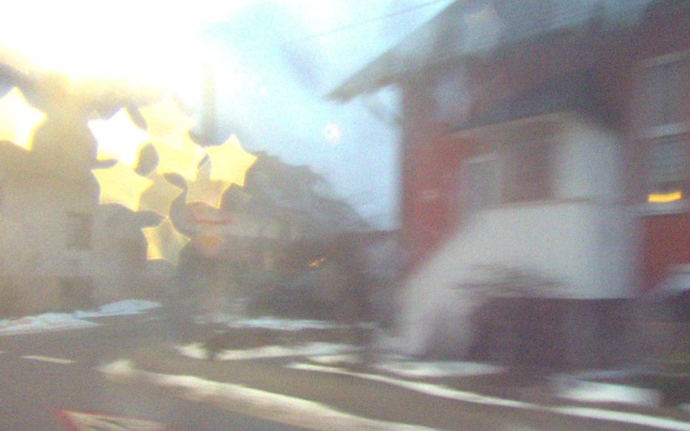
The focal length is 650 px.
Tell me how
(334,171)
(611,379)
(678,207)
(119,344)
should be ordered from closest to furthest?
(611,379)
(678,207)
(334,171)
(119,344)

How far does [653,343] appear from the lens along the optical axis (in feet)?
29.1

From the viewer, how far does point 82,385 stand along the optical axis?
10.1m

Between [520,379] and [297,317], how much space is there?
7.19 m

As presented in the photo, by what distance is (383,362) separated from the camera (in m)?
9.57

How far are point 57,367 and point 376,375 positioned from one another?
20.9ft

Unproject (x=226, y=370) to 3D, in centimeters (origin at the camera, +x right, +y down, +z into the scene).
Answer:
(-180, 235, 1020)

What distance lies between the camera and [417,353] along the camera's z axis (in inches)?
408

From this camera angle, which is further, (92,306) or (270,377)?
(92,306)

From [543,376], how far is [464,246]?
2.47 m

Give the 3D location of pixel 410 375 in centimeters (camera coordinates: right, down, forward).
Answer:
(92, 216, 888)

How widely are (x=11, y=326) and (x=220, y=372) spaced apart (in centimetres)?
1248

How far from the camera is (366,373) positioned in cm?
938

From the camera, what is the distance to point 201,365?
1012 centimetres

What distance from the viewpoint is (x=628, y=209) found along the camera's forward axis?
903cm

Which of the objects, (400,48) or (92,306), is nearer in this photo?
(400,48)

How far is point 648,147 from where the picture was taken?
934cm

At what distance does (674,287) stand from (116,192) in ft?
79.5

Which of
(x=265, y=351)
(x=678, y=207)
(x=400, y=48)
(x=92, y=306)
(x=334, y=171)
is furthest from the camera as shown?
(x=92, y=306)

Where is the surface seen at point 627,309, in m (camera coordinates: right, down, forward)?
(4.22, 1.35, 9.19)

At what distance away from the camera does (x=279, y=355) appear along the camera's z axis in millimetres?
11962

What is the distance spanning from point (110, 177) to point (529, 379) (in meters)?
23.3

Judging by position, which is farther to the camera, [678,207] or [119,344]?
[119,344]
